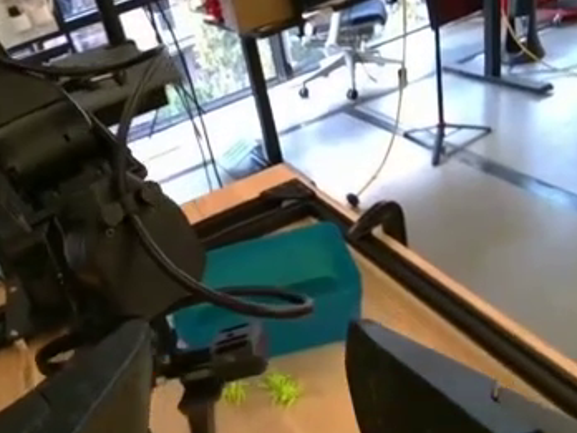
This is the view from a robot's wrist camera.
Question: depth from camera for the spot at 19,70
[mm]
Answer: Close to 358 mm.

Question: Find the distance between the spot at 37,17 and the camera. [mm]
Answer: 2774 mm.

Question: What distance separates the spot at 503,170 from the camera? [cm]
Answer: 247.5 cm, roughly.

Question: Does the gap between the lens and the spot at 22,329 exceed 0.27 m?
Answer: yes

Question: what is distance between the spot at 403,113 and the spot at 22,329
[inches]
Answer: My estimate is 110.6 in.

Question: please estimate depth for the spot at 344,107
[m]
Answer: Approximately 3.473 m.

